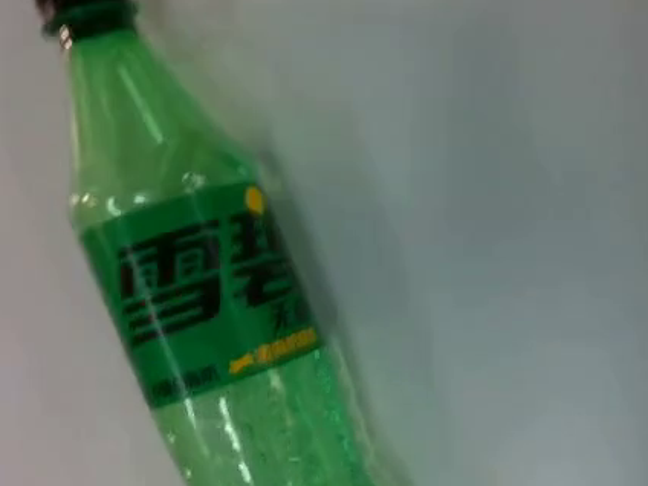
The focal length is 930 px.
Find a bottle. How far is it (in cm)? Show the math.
Location: (251, 401)
Endpoints: (118, 329), (289, 260)
Apparent span = √((289 − 118)² + (329 − 260)²) = 184 px
True span ≈ 5.9 cm
Distance from the camera = focal length × true span / apparent span = 930 × 5.9 / 184 = 29.8 cm
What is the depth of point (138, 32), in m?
0.324
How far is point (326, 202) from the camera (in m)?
0.340
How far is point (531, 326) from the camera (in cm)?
33.4
